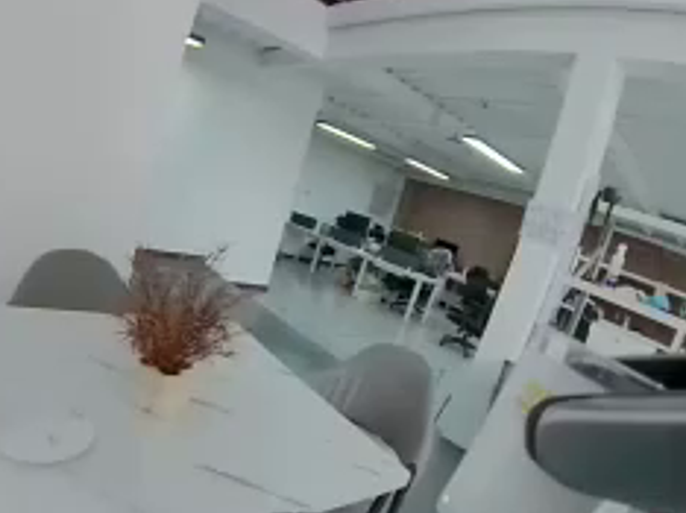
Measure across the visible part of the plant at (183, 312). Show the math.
True size ≈ 16.4 cm
Opposite edges: (127, 312), (233, 312)
Size in the image = 233 − 127 = 106 px
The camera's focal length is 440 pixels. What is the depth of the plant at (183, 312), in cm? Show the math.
Distance = focal length × true size ÷ size in the image = 440 × 16.4 ÷ 106 = 68.1 cm
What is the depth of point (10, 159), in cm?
147.5
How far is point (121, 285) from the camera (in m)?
1.35
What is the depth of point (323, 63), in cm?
418.0
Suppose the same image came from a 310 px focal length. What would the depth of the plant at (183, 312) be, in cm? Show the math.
Distance = focal length × true size ÷ size in the image = 310 × 16.4 ÷ 106 = 48.0 cm
